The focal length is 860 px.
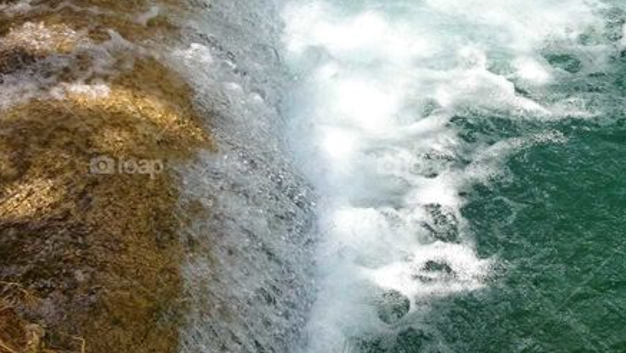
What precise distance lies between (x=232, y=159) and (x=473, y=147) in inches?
62.2

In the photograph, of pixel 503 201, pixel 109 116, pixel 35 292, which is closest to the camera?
pixel 35 292

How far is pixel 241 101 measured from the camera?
490 cm

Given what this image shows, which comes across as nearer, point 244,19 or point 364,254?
point 364,254

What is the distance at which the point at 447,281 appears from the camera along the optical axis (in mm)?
4509

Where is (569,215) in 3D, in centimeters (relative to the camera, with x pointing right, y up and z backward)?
(145, -22, -477)

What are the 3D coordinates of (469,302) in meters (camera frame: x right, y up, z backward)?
(0.81, -0.64, -4.40)

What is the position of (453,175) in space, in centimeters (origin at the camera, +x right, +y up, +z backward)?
(83, 0, -501)

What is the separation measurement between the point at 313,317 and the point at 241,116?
1201mm

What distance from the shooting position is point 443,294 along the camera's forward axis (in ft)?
14.6

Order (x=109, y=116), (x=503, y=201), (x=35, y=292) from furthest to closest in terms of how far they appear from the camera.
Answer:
(x=503, y=201), (x=109, y=116), (x=35, y=292)

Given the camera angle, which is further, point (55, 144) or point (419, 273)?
point (419, 273)

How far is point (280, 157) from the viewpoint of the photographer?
486cm

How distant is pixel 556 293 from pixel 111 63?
2.57 meters

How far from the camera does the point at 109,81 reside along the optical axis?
14.1 feet

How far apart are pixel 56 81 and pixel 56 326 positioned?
140 centimetres

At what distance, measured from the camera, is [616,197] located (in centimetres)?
483

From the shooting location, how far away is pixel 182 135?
4248 mm

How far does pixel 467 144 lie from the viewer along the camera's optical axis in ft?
17.0

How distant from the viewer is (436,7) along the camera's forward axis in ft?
20.2

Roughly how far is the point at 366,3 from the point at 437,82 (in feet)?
3.34

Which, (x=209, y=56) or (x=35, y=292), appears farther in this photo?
(x=209, y=56)

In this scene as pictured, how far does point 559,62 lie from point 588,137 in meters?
0.69
